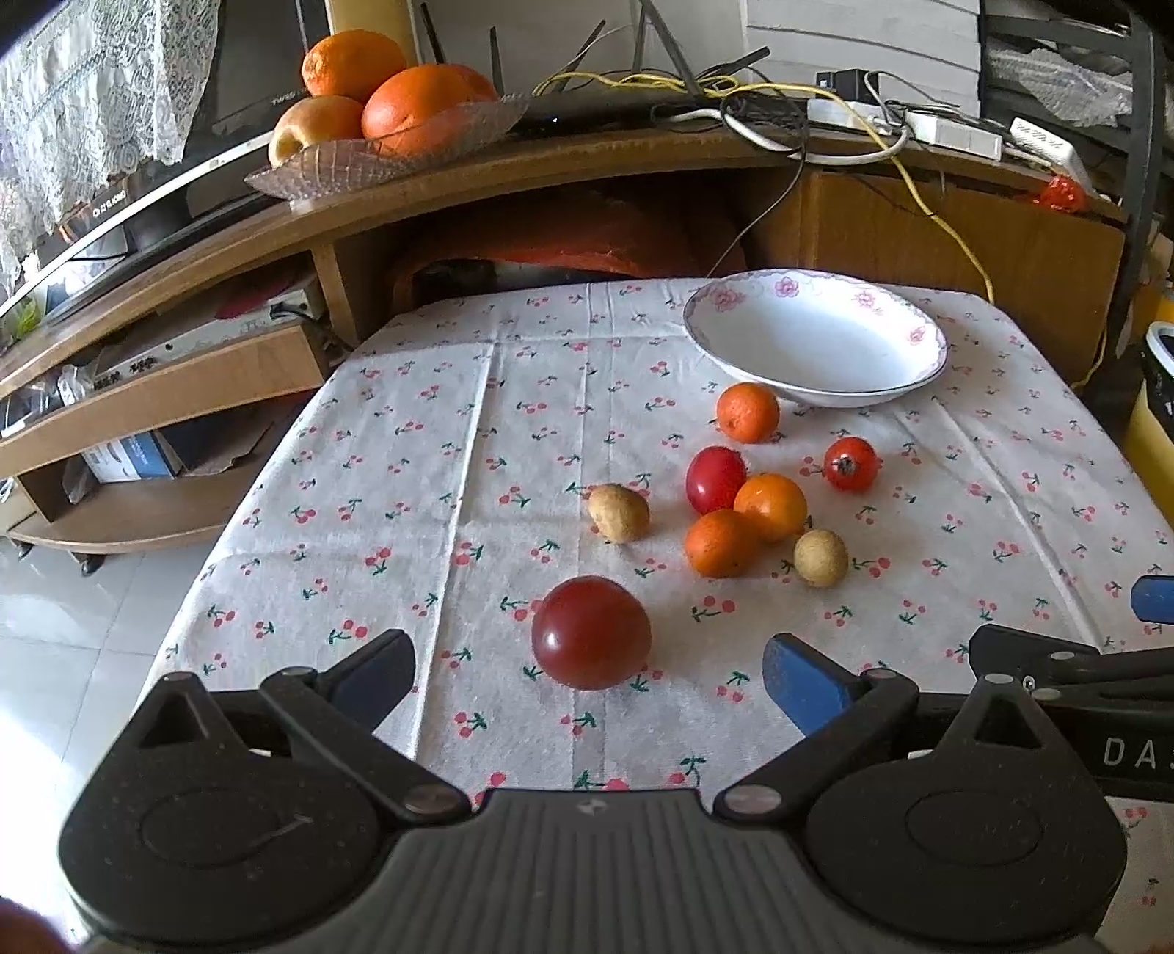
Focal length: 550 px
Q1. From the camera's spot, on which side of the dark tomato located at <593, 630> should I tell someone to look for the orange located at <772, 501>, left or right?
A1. right

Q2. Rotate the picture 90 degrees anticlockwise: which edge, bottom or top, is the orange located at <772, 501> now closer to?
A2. top

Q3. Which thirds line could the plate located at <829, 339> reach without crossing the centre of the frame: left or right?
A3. right

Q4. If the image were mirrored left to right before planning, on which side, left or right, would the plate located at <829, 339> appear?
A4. left

